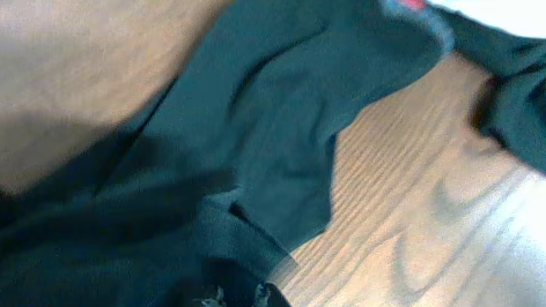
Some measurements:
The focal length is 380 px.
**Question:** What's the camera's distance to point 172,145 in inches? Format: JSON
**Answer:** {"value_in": 11.4}

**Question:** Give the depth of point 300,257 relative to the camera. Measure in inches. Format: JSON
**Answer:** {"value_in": 11.7}

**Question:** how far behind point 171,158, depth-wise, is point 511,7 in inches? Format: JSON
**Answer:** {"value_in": 7.3}

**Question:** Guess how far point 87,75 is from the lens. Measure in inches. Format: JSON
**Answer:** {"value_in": 11.7}

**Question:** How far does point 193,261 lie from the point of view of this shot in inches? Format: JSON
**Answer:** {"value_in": 10.3}

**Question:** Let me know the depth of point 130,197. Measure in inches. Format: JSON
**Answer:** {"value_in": 10.5}

